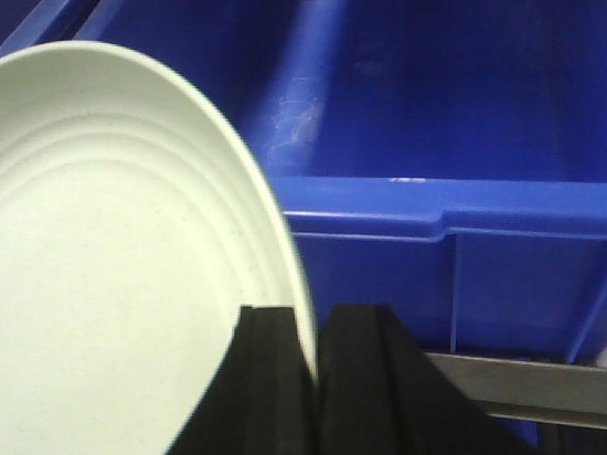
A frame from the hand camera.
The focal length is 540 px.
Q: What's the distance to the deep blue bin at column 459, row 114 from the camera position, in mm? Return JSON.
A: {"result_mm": 502}
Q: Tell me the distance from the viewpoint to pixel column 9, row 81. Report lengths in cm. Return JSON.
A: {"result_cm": 17.2}
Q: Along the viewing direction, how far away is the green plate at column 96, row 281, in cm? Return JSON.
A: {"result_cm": 16.9}
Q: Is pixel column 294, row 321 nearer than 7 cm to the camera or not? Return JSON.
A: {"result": false}
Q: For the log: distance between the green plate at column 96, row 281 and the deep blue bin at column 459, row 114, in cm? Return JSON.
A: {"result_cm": 41.1}
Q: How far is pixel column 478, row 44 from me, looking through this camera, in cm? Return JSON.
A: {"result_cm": 55.6}
